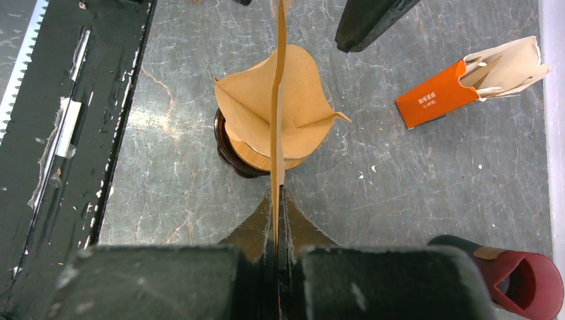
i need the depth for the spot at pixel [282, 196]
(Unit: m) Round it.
Approx. 0.13 m.
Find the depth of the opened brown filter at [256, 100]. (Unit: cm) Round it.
Approx. 26 cm.
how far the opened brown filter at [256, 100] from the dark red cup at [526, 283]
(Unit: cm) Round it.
Approx. 40 cm.
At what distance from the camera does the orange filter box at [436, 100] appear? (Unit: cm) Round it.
Approx. 39 cm.
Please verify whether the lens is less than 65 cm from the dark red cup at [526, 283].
Yes.
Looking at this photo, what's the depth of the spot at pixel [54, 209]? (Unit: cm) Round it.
Approx. 33 cm.
